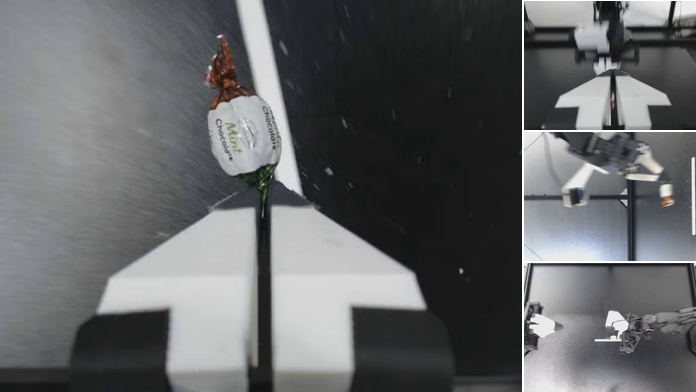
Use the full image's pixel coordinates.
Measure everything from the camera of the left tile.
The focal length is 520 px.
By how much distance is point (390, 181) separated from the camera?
0.867 feet

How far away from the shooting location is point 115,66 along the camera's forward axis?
0.881 feet

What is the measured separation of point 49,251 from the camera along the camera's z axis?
0.289 m

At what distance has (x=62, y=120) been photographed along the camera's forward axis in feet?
0.908

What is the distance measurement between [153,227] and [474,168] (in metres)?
0.168

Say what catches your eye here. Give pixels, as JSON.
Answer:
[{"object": "candy", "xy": [245, 135]}]

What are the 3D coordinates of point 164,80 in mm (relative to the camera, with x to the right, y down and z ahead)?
(-48, -63, 266)

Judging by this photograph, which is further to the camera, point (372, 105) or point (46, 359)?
point (46, 359)

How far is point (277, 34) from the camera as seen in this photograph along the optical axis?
25.8 centimetres

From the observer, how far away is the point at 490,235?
26.4cm

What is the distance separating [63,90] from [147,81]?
0.153ft

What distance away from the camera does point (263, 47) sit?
260 millimetres

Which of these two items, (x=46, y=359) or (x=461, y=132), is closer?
(x=461, y=132)

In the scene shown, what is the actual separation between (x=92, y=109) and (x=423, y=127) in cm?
17.1

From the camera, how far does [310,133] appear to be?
10.43 inches

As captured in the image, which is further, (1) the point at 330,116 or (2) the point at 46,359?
(2) the point at 46,359

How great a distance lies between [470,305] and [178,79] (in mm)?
191

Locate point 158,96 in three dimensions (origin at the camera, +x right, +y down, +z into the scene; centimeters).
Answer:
(-5.2, -5.6, 26.8)
